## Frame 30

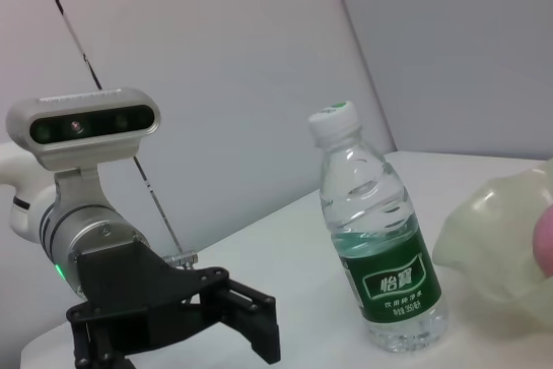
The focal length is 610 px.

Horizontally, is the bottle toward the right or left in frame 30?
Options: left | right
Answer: right
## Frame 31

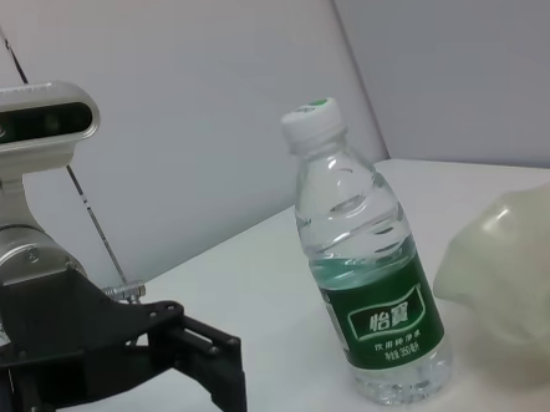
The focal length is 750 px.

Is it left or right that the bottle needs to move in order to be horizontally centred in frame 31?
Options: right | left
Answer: left
